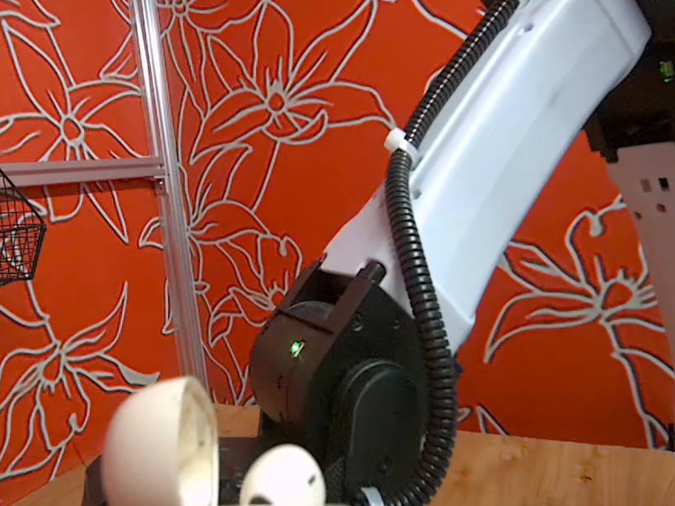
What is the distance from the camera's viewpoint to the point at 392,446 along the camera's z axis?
0.214 metres

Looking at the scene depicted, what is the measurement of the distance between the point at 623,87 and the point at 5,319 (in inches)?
28.85

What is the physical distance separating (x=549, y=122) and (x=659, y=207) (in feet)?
0.405

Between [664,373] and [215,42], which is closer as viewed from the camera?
[664,373]

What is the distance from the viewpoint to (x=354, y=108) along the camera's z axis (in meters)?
0.832

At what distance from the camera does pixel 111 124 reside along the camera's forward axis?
888mm

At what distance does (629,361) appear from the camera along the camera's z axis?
73.6 centimetres

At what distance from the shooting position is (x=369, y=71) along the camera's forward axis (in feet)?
2.673

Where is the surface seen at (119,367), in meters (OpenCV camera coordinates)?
(-0.360, 0.176, 0.883)

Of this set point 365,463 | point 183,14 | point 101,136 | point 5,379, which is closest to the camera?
point 365,463

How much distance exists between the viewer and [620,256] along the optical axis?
0.723 metres

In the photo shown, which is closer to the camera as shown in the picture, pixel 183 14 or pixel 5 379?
pixel 5 379

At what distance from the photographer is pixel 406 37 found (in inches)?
30.96

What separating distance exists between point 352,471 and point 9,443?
0.685 m

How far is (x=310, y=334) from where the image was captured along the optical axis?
230 millimetres

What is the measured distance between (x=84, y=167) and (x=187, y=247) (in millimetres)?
246

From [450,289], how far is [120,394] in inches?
30.72

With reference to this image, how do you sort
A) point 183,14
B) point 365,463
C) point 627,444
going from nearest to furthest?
point 365,463 → point 627,444 → point 183,14

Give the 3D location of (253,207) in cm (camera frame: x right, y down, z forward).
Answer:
(-14.5, -7.1, 93.4)

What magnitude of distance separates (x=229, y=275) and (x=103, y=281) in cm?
21.6

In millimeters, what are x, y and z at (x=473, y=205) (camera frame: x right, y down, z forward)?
(57, -19, 250)

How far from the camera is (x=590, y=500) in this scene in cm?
57.8
